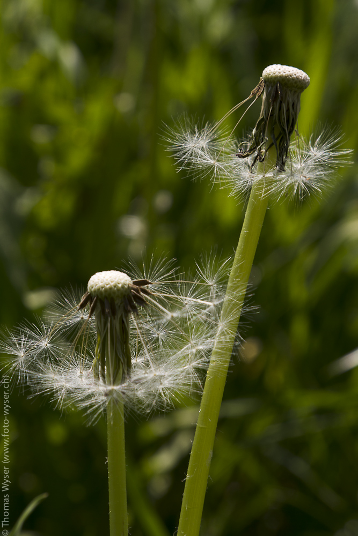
Along the viewing direction, how far away is the white seed head dome at 286,76?
[A] 3.3in
[B] 7.0in
[C] 1.6in
[D] 0.8in
-> [B] 7.0in
Along the viewing direction, how far away is the point at 217,287?
[A] 8.4in
[B] 5.0in
-> [A] 8.4in
Along the viewing direction, how far away is the point at 304,178?
[A] 17.4in
[B] 81.2in
[C] 37.6in
[D] 8.0in
-> [D] 8.0in
Along the viewing direction, how far away is the point at 176,356?
[A] 2.0in
[B] 5.2in
[C] 8.4in
[D] 3.2in
-> [C] 8.4in
Along the viewing direction, how far away is the point at 272,86?
[A] 7.1in
[B] 15.4in
[C] 33.2in
-> [A] 7.1in
